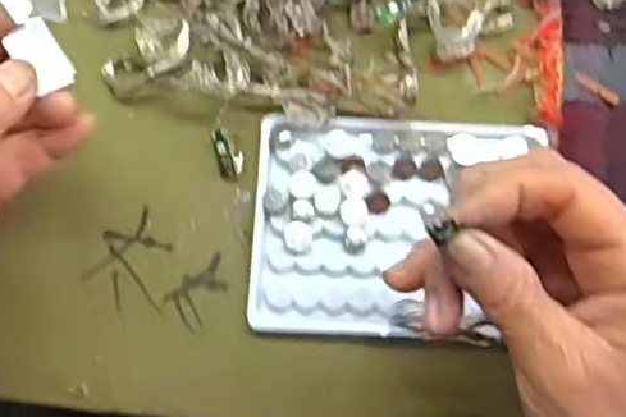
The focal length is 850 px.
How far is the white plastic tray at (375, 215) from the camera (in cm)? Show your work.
Endpoints: (259, 144), (551, 144)
Physical size ≈ 12.8 cm
Size in the image = 551 − 259 = 292 px
Depth = focal length × physical size / size in the image = 850 × 12.8 / 292 = 37.3 cm
